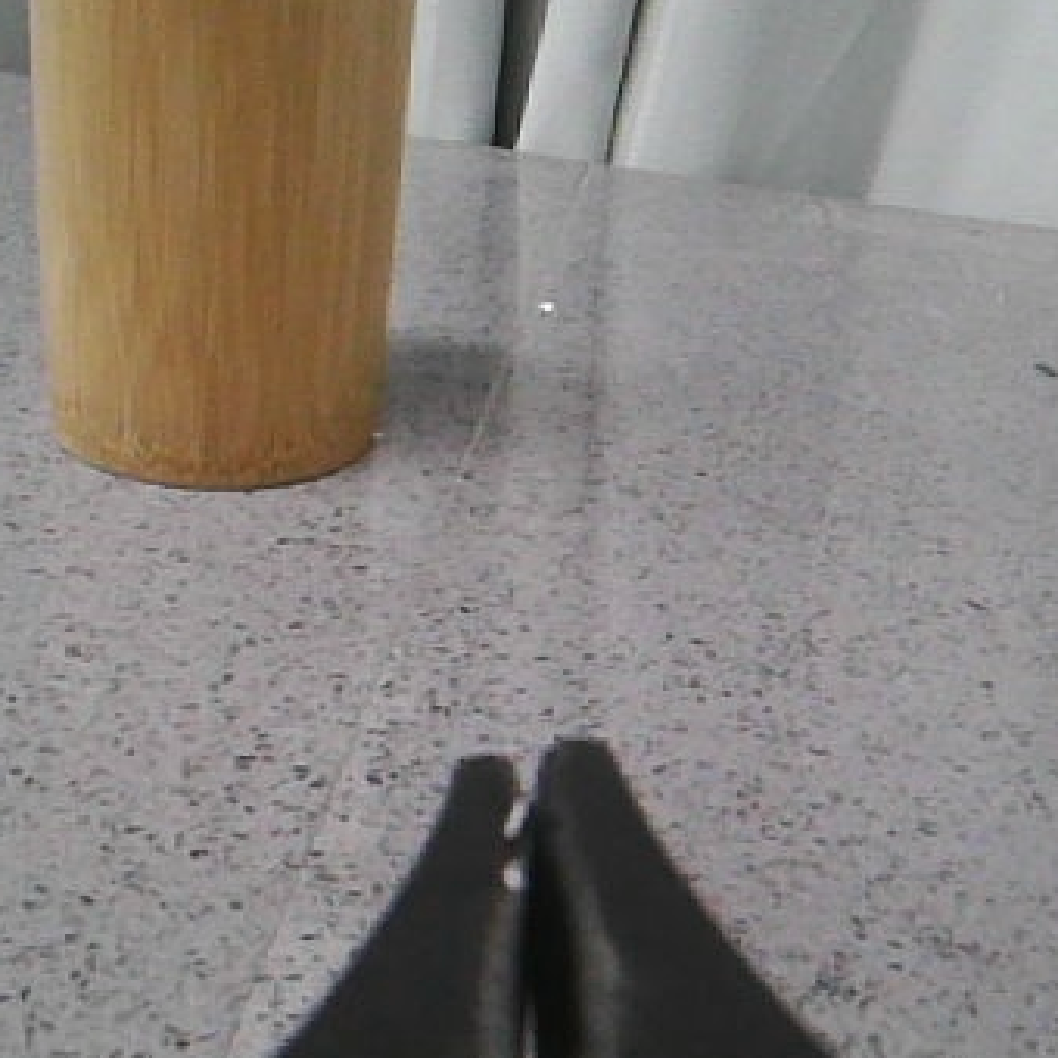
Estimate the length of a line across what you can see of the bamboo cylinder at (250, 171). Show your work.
True size ≈ 7.8 cm
Endpoints: (38, 171), (399, 171)
Apparent size = 399 - 38 = 361 px
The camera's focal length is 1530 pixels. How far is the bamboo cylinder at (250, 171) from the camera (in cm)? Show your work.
Distance from the camera = focal length · true size / apparent size = 1530 · 7.8 / 361 = 33.1 cm
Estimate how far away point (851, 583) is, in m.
0.347
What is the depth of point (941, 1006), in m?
0.228
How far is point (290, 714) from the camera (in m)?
0.275
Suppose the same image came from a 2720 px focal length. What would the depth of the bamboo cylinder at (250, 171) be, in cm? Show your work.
Distance from the camera = focal length · true size / apparent size = 2720 · 7.8 / 361 = 58.8 cm
